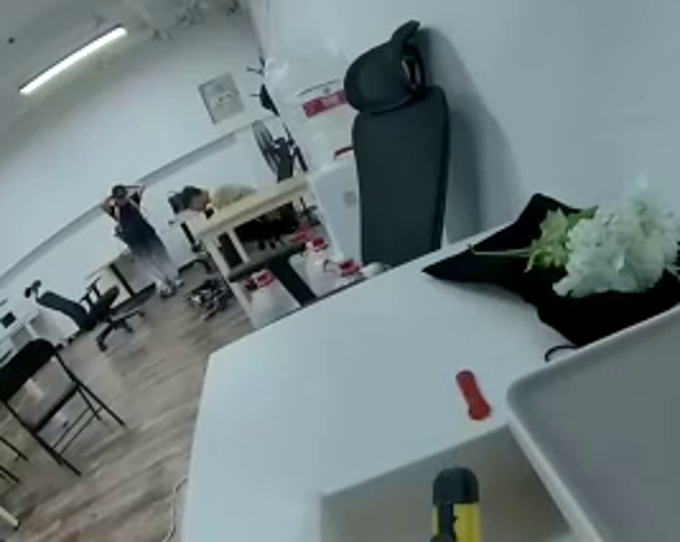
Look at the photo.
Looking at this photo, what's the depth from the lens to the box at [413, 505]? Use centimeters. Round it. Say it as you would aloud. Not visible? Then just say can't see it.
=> eighteen centimetres
